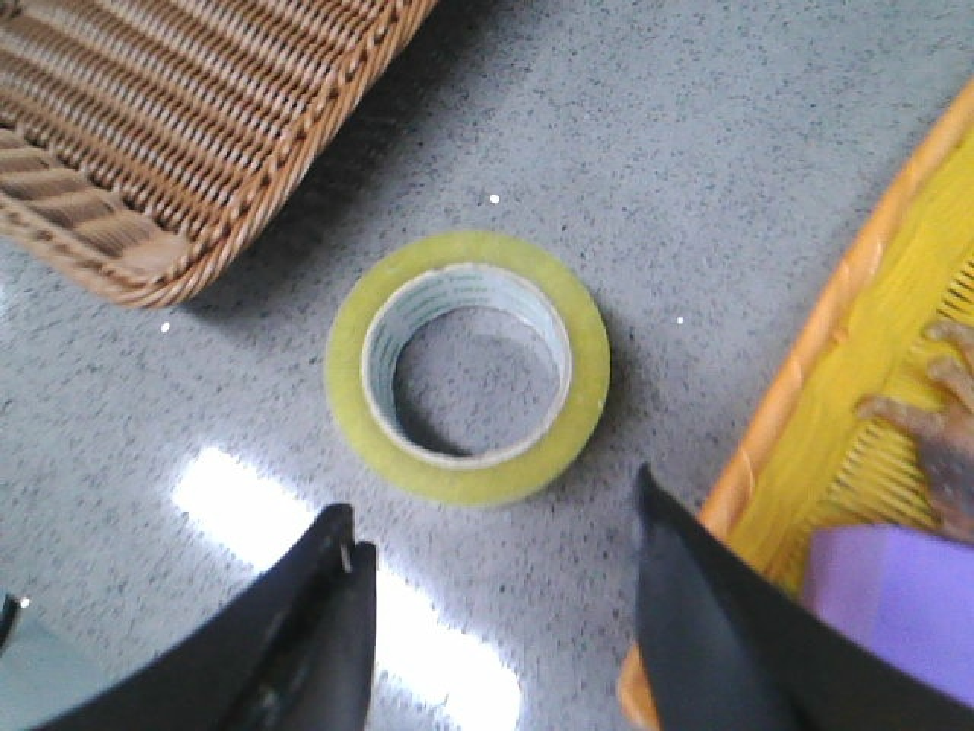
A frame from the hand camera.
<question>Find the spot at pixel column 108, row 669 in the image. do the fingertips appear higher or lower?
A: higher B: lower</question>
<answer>A</answer>
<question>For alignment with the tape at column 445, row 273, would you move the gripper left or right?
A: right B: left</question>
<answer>B</answer>
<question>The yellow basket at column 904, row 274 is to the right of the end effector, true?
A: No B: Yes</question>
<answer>B</answer>
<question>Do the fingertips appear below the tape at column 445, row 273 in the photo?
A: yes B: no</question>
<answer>A</answer>
